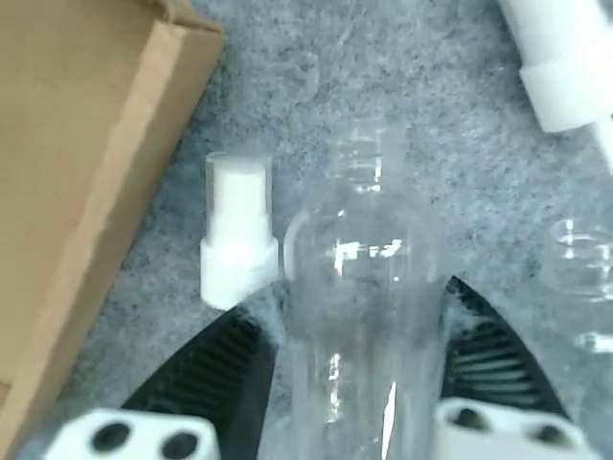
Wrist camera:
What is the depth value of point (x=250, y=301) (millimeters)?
114 millimeters.
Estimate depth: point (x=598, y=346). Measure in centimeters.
14.3 centimeters.
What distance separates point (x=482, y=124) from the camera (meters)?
0.117 meters.
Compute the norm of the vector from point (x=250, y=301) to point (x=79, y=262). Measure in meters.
0.042 meters.
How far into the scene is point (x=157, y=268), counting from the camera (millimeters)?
140 millimeters.
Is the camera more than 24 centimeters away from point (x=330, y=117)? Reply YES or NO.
NO.
